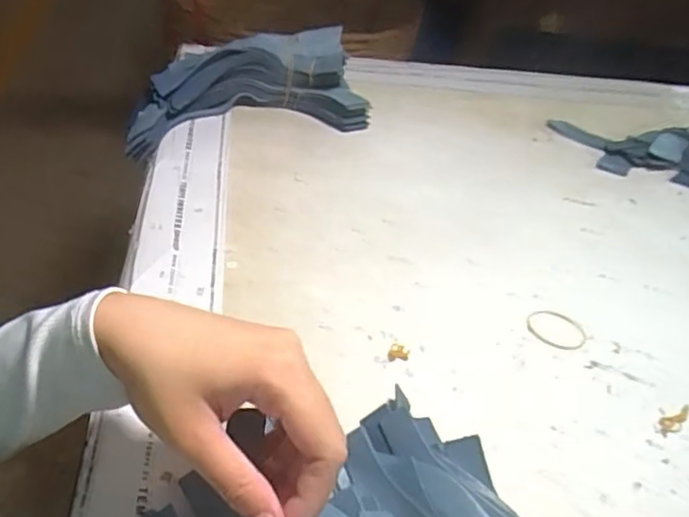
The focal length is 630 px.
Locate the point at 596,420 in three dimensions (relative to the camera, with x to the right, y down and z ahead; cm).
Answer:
(15.4, 10.0, 43.0)

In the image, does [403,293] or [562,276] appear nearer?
[403,293]

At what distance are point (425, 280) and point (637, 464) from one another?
17.4 centimetres

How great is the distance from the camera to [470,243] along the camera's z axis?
0.54 meters

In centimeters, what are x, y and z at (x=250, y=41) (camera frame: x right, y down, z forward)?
(-9.0, -21.0, 59.4)

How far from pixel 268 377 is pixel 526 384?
240 millimetres

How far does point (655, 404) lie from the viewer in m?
0.45

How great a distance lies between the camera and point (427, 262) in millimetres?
515

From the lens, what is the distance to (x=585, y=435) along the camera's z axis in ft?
1.38

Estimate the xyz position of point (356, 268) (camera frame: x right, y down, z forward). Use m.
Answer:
(0.008, 0.008, 0.494)

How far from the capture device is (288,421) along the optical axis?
0.26 m

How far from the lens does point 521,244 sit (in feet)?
1.81

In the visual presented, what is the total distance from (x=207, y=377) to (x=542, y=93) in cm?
64.9

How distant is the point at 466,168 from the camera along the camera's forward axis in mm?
626

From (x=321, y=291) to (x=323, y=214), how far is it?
93 millimetres

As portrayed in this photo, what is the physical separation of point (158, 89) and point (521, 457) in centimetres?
44.2

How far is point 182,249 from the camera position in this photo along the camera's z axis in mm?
470

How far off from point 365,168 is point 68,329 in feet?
1.23

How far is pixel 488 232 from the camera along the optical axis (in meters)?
0.55

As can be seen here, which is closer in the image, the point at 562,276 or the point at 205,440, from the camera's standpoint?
the point at 205,440

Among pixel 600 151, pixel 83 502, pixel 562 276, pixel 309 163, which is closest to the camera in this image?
pixel 83 502

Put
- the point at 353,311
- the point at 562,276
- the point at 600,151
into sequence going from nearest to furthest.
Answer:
1. the point at 353,311
2. the point at 562,276
3. the point at 600,151

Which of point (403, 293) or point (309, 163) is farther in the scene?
point (309, 163)
